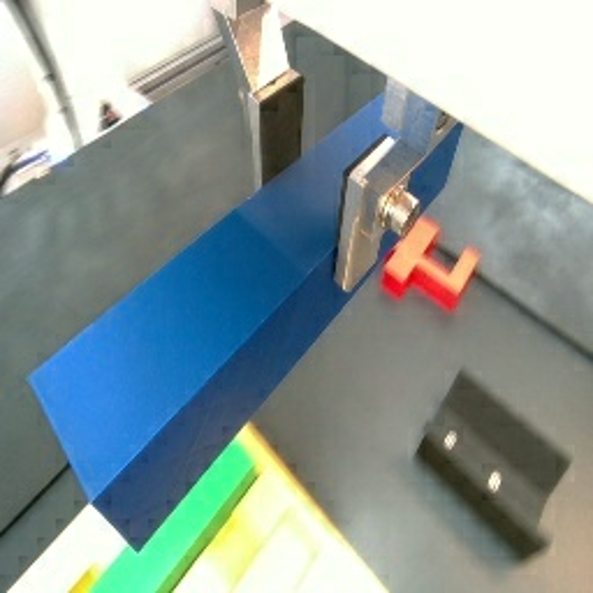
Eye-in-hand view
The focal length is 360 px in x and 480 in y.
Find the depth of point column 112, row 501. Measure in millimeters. 99 mm.
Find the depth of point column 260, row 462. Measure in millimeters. 340 mm.
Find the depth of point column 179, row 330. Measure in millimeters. 120 mm.
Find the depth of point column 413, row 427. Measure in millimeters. 413 mm.
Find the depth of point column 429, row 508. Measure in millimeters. 370 mm.
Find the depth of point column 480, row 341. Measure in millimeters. 467 mm.
